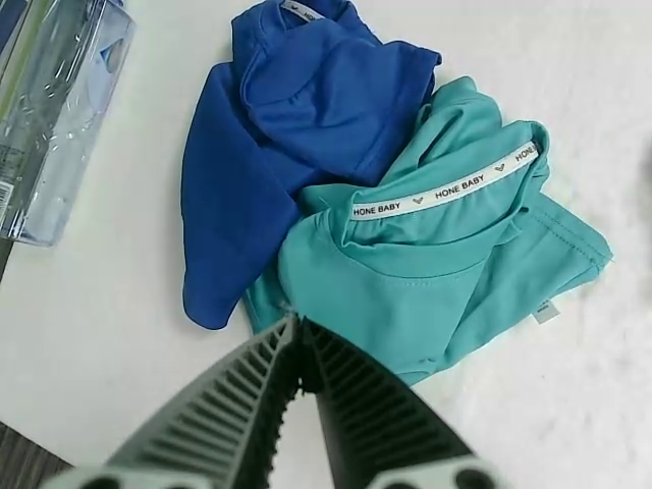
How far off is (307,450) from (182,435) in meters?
0.254

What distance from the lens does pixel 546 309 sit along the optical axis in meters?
0.276

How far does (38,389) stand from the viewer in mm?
384

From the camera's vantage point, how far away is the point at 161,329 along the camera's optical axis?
0.360 m

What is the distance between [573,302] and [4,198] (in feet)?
1.326

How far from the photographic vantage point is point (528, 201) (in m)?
0.271

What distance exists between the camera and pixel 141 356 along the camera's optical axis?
361 mm

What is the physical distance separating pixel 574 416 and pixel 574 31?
245mm

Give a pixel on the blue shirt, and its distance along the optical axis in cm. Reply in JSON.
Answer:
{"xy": [285, 132], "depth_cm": 29.8}

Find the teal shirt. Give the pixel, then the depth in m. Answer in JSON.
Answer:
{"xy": [437, 274], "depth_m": 0.262}

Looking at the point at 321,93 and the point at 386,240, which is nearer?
the point at 386,240

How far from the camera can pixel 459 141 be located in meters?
0.266

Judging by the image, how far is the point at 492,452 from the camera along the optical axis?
0.284 meters

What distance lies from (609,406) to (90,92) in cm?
44.4

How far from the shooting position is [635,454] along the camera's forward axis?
263mm

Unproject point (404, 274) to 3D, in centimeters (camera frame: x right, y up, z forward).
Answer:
(4.4, -1.7, 26.2)

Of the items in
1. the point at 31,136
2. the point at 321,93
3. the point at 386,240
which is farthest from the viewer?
the point at 31,136

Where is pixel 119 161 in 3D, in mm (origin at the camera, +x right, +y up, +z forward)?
(-177, 71, 392)

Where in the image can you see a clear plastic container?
(57, 111)

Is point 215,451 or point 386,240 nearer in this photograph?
point 215,451
